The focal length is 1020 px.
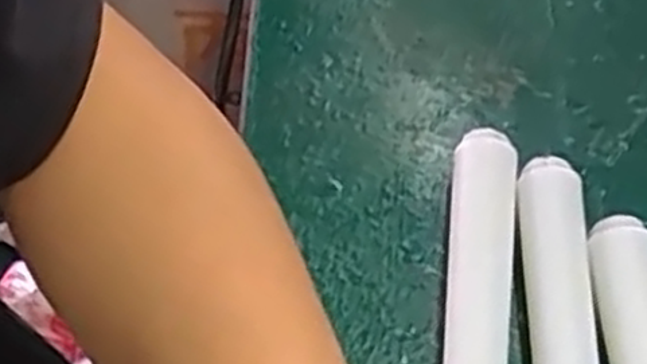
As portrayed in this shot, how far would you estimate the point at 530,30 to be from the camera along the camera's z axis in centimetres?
37.0

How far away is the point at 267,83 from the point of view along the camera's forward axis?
35.5 centimetres

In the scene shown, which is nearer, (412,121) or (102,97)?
(102,97)

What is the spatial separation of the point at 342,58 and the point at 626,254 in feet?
0.408

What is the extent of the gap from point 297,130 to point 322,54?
3.6cm

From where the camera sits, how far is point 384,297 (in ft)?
1.002

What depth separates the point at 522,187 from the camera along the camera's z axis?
312 millimetres

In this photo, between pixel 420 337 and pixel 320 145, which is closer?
pixel 420 337

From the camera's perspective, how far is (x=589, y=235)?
0.987 feet

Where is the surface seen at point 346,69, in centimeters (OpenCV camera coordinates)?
(0.8, -4.0, 35.9)

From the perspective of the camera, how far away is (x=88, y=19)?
28.9cm

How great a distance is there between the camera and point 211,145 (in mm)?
280

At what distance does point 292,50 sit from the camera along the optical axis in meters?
0.364

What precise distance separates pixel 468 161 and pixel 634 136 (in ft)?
0.206

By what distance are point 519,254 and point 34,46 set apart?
0.150m

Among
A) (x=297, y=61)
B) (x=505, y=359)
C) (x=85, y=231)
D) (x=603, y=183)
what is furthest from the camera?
(x=297, y=61)

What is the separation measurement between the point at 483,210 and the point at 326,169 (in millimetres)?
55

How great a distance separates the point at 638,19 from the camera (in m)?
0.370

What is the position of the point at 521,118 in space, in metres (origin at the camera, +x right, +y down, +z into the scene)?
(0.067, -0.021, 0.344)

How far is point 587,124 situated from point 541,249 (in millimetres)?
61

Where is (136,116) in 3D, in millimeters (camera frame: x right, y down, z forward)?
(-50, -18, 276)

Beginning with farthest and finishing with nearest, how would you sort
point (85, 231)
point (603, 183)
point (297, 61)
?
point (297, 61)
point (603, 183)
point (85, 231)

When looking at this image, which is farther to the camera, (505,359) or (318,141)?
(318,141)
